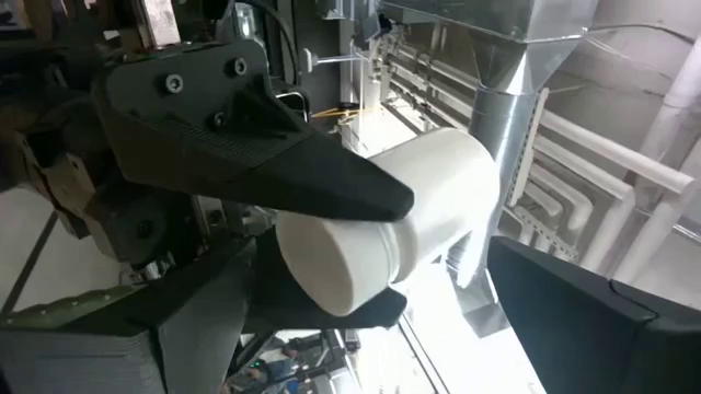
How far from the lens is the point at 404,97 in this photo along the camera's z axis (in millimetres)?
3713

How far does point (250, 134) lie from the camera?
106 mm

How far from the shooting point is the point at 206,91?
0.365ft

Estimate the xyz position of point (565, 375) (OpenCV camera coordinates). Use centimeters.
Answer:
(4.7, 3.9, 7.7)

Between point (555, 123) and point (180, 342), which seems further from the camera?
point (555, 123)

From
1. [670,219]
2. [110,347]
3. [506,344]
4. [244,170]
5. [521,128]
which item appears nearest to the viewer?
[110,347]

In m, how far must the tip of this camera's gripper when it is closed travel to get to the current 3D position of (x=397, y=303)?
0.02

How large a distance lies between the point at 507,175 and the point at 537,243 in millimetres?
537

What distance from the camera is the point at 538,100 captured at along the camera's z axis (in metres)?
2.02

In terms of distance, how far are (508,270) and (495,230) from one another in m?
2.65

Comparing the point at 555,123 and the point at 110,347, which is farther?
the point at 555,123

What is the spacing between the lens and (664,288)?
5.600 feet

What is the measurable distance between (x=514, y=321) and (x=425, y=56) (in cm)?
348.3

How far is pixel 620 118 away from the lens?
1832 mm

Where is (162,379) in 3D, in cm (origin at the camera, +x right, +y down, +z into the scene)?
(-3.2, 3.2, 6.1)

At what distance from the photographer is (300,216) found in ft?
0.33

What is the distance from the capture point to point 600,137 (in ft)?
5.97

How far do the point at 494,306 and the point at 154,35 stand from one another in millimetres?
3057

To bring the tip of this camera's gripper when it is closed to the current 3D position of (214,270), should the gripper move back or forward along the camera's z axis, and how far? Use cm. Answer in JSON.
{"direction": "back", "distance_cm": 2.8}

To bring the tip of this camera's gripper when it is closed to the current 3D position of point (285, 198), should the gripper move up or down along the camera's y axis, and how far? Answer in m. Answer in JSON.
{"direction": "up", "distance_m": 0.018}

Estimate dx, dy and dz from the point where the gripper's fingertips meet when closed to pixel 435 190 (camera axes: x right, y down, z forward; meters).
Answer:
(0.015, -0.020, -0.002)

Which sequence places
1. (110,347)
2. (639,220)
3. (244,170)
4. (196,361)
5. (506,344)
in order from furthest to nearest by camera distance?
(506,344) → (639,220) → (244,170) → (196,361) → (110,347)

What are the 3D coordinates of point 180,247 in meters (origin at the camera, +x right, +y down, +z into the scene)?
(-0.064, 0.020, 0.135)

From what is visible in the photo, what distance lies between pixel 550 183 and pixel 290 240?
2.43m

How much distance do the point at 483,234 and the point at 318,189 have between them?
2614mm

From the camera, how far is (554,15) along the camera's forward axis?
1650 mm

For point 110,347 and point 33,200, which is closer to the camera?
point 110,347
